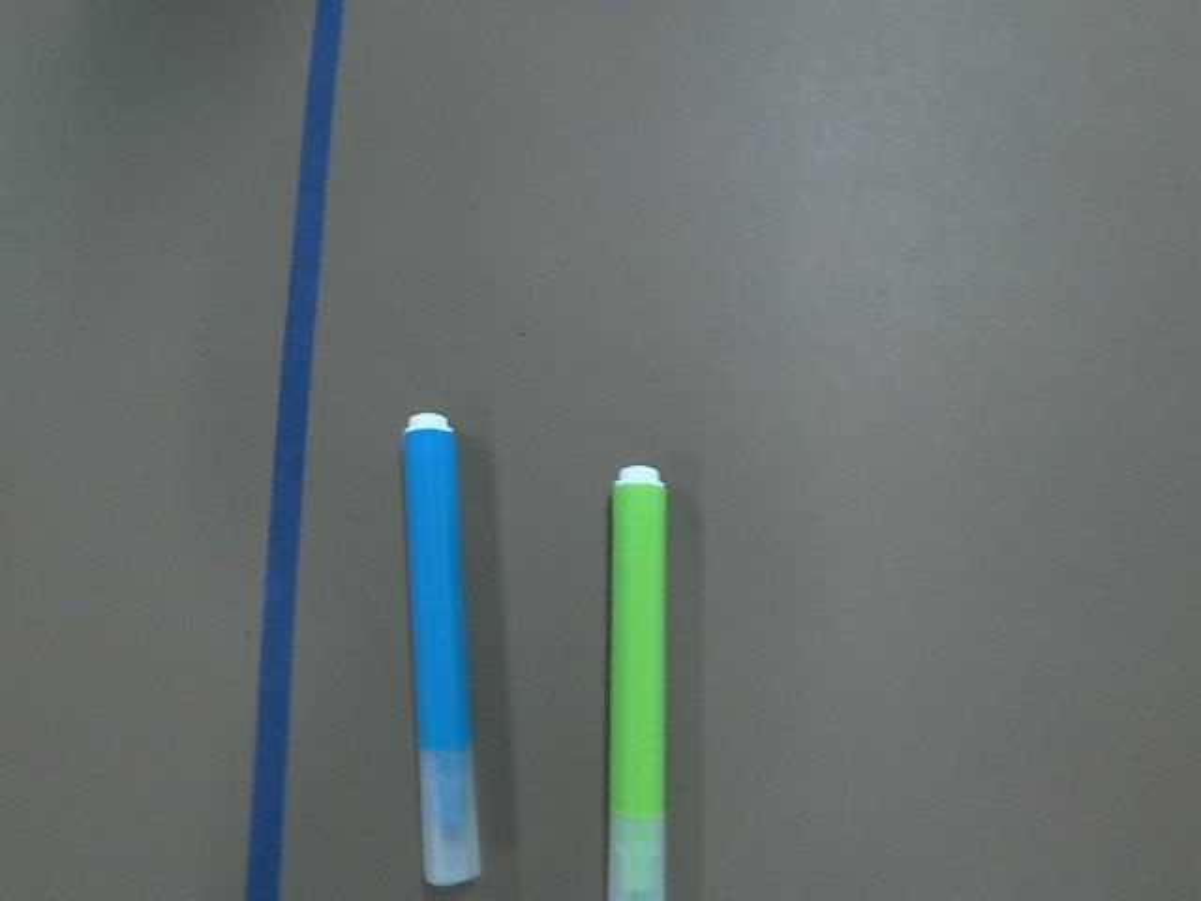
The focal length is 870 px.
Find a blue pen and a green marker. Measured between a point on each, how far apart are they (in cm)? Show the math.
Blue pen: pixel (432, 460), depth ~ 26.4 cm
Green marker: pixel (640, 496), depth ~ 25.9 cm
Offset across the image ~ 6.4 cm
Depth offset = 26.4 - 25.9 = 0.5 cm
Total distance = sqrt(offset across the image**2 + depth offset**2) = sqrt(6.4**2 + 0.5**2) = 6.4 cm
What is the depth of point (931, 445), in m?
0.27
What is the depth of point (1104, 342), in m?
0.28
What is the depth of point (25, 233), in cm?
30.2
